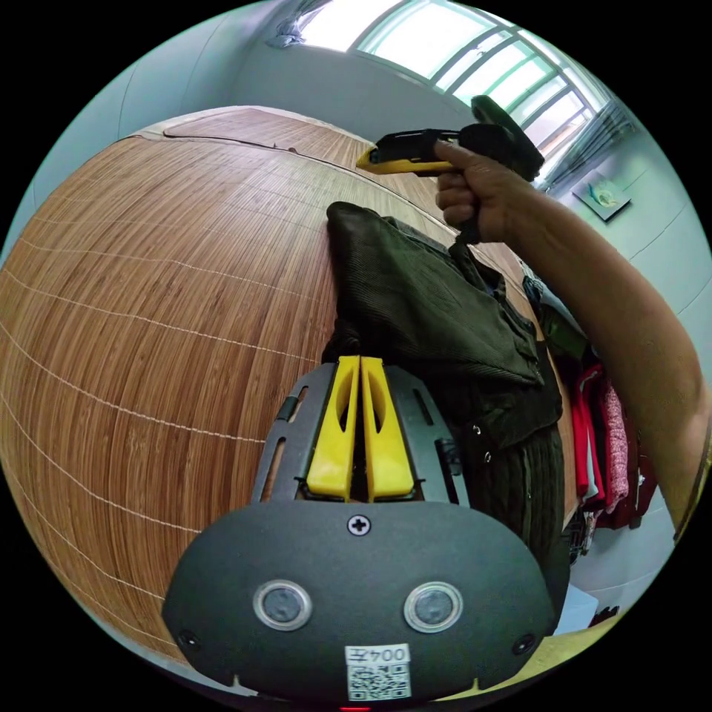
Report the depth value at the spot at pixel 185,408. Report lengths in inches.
Looks like 5.8 in.

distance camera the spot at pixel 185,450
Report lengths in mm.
I'd estimate 135 mm.

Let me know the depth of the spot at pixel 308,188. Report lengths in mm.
It's about 354 mm away.

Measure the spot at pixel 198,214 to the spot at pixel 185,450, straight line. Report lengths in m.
Around 0.326 m.

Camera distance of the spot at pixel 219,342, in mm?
Its depth is about 183 mm.

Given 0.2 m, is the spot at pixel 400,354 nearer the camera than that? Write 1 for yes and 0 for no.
0

